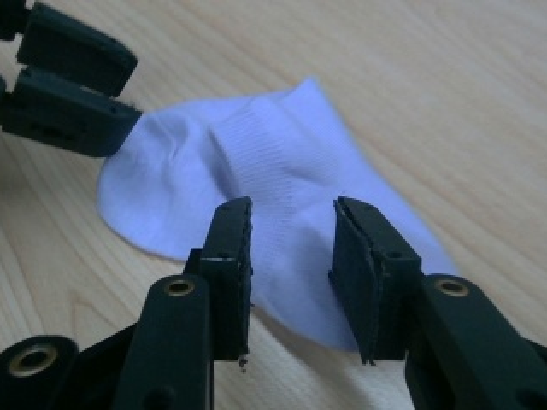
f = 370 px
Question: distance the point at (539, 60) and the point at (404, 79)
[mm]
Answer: 69 mm.

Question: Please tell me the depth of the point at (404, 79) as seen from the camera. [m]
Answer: 0.183 m.

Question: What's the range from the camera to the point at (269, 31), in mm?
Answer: 205 mm.

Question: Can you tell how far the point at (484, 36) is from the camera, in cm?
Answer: 19.8 cm.

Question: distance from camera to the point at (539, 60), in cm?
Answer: 18.7 cm.

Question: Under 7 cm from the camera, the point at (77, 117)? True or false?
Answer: False.

